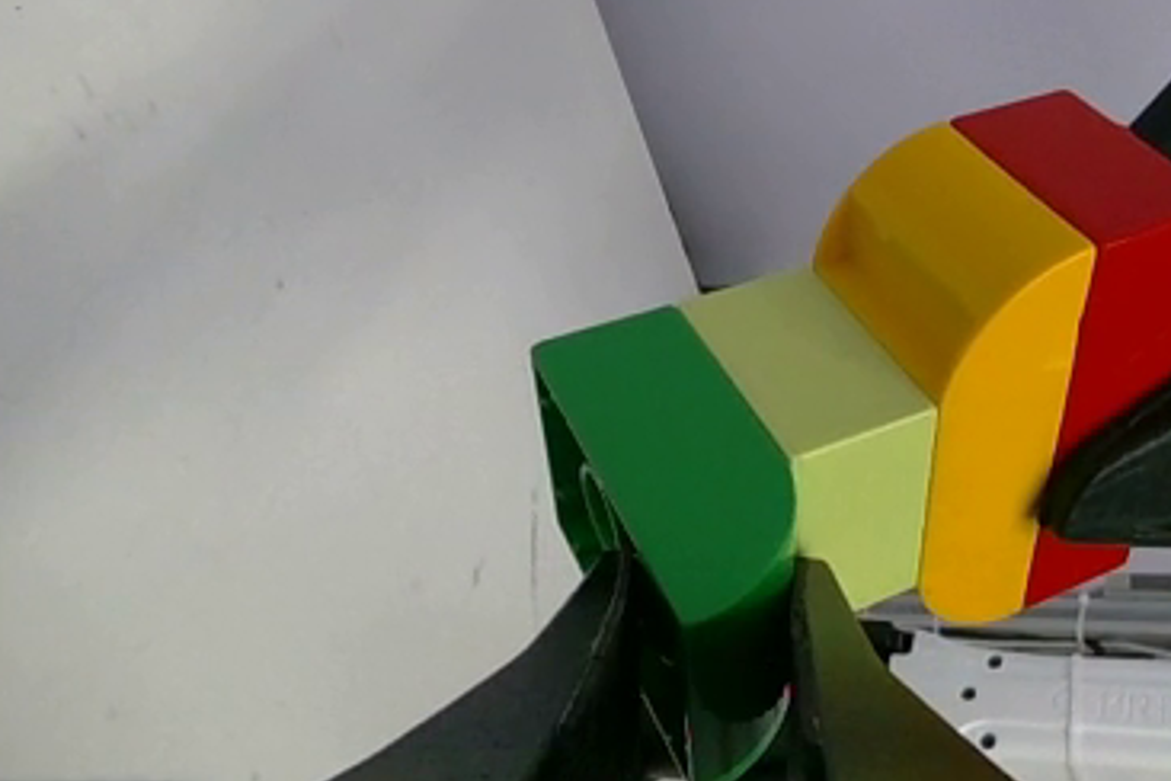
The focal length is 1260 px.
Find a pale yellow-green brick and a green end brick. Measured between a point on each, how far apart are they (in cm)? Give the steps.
Pale yellow-green brick: pixel (830, 398), depth ≈ 14.2 cm
Green end brick: pixel (667, 462), depth ≈ 13.7 cm
Difference in the image plane ≈ 1.9 cm
Depth difference = 14.2 − 13.7 = 0.5 cm
Total distance = √(difference in the image plane² + depth difference²) = √(1.9² + 0.5²) = 2.0 cm
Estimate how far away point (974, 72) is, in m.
0.66
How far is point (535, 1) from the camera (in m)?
0.58
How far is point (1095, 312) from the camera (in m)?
0.14
